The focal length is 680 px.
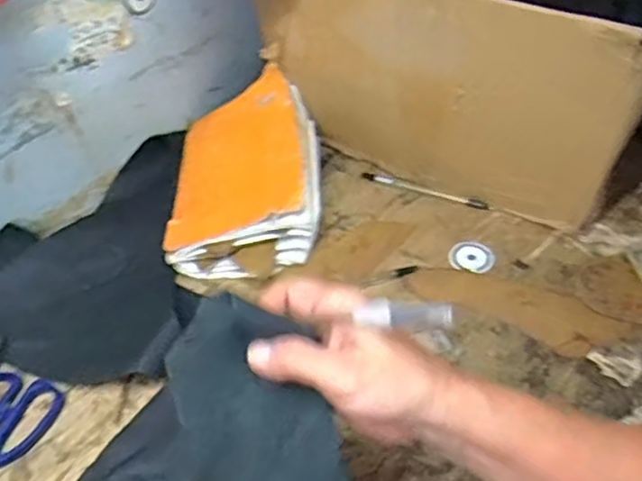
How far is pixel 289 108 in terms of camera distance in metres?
0.681

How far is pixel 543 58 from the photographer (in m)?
0.534

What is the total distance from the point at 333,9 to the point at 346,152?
0.191 metres

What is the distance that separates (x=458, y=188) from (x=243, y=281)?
23.5 cm

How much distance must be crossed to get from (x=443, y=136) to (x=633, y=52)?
0.624 feet

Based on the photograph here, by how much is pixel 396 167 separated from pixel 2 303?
40.4 centimetres

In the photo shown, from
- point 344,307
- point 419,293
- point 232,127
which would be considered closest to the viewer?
point 344,307

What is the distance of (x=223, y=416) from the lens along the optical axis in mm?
363

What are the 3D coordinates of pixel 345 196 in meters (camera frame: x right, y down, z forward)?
(0.026, -0.046, 0.717)

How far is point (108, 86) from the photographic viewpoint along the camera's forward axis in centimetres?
67.6

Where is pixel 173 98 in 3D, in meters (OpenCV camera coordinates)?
(-0.161, -0.155, 0.746)

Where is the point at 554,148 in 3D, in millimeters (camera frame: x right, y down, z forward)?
(206, -82, 604)

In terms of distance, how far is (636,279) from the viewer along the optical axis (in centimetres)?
61.1

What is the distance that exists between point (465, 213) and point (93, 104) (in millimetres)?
384

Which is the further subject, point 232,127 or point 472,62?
point 232,127

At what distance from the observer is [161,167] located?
0.760 metres

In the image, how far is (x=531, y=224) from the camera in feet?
2.191

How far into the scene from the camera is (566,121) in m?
0.577

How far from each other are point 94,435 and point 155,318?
12.2 centimetres

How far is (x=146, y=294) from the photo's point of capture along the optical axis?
2.115 feet

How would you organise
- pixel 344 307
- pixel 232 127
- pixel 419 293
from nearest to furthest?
pixel 344 307 → pixel 419 293 → pixel 232 127

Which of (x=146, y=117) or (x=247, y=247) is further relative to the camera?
(x=146, y=117)

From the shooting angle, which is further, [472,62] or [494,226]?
[494,226]
